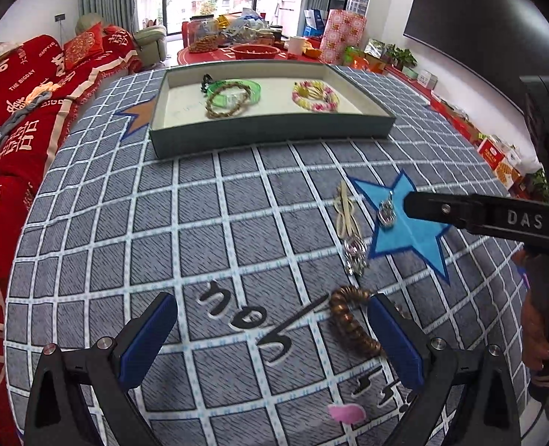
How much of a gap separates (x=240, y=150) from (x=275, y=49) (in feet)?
2.513

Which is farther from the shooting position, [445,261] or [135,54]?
[135,54]

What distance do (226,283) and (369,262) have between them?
0.106 metres

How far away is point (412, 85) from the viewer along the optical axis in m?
1.517

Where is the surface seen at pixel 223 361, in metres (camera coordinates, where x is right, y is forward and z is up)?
(-0.030, 0.114, -0.080)

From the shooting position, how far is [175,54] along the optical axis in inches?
90.70

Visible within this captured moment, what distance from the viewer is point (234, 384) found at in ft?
0.351

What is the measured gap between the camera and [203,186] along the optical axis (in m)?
0.189

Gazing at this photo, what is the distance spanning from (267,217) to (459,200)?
0.136 m

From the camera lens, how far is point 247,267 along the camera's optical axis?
5.95 inches

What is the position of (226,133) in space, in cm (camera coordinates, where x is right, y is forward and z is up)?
(-4.6, 20.6, 8.6)

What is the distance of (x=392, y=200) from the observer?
0.672 feet

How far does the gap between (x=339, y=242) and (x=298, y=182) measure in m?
0.066

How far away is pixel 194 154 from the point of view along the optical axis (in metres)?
0.212

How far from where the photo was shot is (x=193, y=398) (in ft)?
0.321

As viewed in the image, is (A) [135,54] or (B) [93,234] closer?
(B) [93,234]

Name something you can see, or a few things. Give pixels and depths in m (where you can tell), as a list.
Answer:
- red sofa (21,97)
- gold hair clip (345,212): 0.184 m
- grey tray (269,138): 0.227 m
- brown bead bracelet (351,322)
- heart pendant (387,212): 0.190 m
- pink-yellow bead bracelet (315,95)

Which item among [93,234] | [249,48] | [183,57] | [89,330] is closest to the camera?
[89,330]
